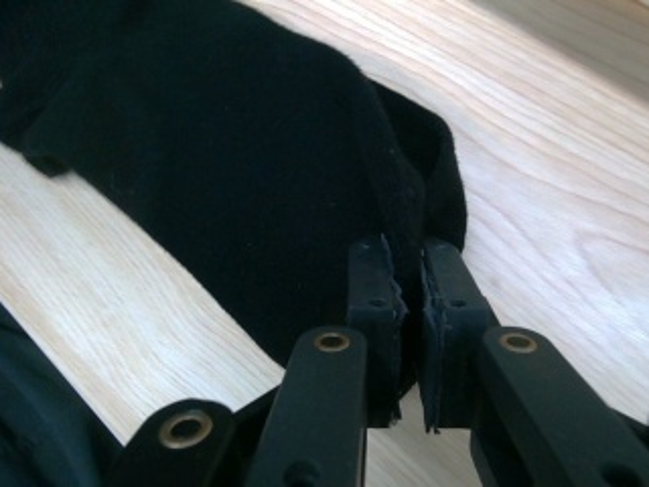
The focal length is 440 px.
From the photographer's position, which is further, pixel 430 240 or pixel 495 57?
pixel 495 57

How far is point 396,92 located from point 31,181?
0.451ft

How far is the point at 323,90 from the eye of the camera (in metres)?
0.127

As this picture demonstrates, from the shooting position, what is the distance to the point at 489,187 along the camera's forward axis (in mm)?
125

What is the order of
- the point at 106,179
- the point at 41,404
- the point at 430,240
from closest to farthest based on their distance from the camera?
the point at 430,240, the point at 106,179, the point at 41,404

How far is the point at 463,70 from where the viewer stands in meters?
0.133

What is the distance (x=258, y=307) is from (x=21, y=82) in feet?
0.442

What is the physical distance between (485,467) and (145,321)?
11.6cm

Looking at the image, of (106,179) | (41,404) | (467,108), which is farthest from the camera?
(41,404)

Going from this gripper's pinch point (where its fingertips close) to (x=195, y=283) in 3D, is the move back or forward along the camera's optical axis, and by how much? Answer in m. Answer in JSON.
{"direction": "forward", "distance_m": 0.031}

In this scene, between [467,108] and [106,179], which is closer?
[467,108]

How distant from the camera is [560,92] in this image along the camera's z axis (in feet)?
0.407

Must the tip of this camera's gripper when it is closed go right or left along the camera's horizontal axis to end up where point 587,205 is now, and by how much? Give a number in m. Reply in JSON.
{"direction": "right", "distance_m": 0.055}

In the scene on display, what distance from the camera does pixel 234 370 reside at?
0.449 ft

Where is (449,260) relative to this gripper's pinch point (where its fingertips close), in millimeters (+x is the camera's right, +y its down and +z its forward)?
(7, -3, -23)

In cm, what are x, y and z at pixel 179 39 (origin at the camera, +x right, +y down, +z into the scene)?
(-4.9, -7.0, 15.4)

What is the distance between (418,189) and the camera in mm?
102

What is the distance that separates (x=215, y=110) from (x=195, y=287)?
5.6 centimetres

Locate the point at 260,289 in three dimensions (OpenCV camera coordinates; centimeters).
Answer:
(-1.7, 1.2, 12.2)

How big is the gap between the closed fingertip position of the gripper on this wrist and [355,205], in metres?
0.019

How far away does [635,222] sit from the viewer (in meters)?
0.113

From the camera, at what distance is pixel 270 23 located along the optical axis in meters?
0.141

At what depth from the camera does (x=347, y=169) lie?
117mm

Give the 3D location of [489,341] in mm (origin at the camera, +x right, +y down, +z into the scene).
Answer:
(26, 15, 66)

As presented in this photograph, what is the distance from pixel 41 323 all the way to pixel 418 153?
0.456ft

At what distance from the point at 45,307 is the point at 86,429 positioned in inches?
3.84
